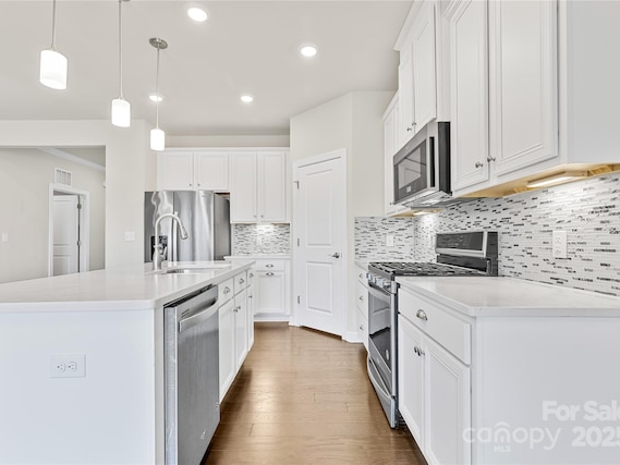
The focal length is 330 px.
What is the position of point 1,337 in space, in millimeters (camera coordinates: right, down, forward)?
(-1034, 351, 1093)

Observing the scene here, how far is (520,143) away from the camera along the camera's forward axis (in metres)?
1.25

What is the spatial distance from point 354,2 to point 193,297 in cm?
219

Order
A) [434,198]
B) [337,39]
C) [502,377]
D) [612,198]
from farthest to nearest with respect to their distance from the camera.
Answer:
1. [337,39]
2. [434,198]
3. [612,198]
4. [502,377]

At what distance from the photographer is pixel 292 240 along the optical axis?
420 centimetres

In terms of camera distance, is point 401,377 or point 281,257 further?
point 281,257

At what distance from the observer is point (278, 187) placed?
4.56 meters

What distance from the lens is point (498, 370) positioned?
1012 mm

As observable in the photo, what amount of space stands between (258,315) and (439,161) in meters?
3.24

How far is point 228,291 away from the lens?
210cm

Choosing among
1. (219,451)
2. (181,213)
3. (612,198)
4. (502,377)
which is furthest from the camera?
(181,213)

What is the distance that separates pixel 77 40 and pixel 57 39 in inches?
5.9

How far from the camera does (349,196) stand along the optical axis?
3.58 metres

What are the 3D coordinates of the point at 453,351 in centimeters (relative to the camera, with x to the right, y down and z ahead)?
(49, 41, 114)

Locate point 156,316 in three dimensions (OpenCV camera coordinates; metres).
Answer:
(-0.54, 0.29, 1.14)

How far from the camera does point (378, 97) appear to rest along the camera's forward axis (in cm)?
359

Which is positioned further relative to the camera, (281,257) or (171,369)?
(281,257)

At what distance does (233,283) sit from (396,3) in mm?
2226

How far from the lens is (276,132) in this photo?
191 inches

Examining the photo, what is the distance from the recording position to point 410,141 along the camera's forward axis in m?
2.27

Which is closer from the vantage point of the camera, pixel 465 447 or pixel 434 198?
pixel 465 447

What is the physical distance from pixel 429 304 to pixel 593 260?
0.63 metres

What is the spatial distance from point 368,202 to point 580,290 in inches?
92.4
